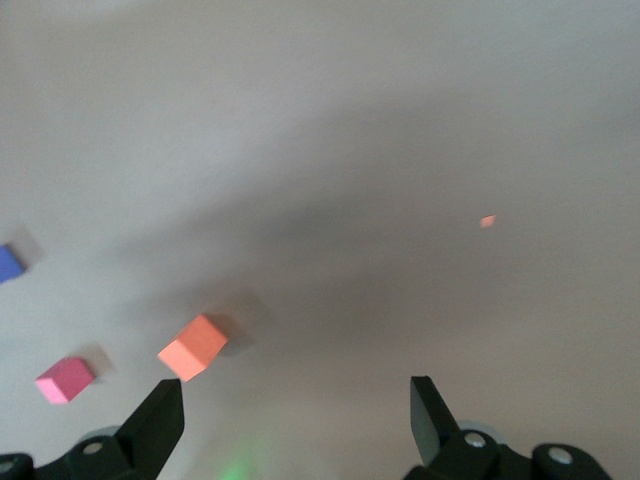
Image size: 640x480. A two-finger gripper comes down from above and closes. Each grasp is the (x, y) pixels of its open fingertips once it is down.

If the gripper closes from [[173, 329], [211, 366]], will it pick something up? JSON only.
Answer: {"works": true}

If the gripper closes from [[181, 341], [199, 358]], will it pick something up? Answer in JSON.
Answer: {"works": false, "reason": "too_narrow"}

